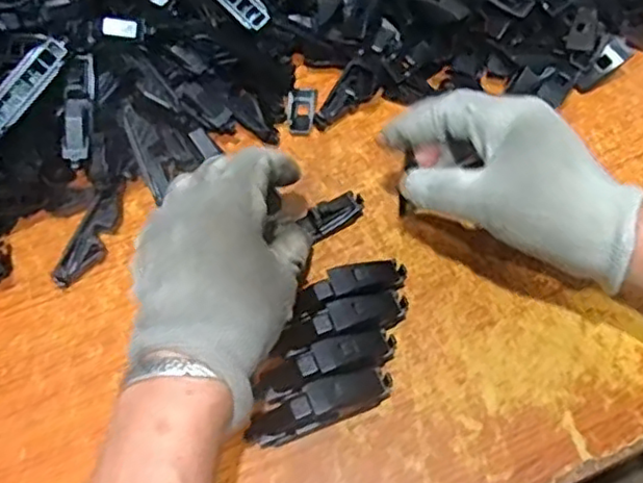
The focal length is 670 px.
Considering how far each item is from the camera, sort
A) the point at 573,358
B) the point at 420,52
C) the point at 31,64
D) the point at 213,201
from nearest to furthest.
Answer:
the point at 213,201, the point at 573,358, the point at 31,64, the point at 420,52

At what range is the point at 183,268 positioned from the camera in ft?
1.079

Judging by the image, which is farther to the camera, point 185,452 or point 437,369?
point 437,369

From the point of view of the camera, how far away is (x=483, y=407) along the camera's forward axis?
36.7 centimetres

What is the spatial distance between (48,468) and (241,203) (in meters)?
0.179

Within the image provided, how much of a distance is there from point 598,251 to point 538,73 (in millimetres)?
177

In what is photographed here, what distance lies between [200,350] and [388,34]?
0.283m

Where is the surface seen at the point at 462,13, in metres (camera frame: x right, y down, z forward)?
(0.094, -0.152, 0.449)

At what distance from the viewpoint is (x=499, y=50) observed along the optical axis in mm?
471

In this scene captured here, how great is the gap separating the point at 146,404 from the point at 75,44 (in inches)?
10.20

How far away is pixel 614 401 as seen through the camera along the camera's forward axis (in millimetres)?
364

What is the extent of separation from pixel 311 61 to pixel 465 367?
0.837 feet

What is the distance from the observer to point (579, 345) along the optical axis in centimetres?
38.1

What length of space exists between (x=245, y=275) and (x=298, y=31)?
224 mm

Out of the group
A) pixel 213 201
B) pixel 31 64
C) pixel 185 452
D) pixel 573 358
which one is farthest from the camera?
pixel 31 64

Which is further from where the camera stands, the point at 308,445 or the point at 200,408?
the point at 308,445

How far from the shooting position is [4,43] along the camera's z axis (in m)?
0.431

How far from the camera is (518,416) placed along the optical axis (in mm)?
364

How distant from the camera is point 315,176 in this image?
453 mm

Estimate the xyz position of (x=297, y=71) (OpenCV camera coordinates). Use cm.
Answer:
(-1.8, -12.6, 50.1)

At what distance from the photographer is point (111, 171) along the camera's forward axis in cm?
42.9

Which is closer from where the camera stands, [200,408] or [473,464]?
[200,408]

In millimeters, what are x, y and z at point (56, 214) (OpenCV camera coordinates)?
(-175, -18, 446)
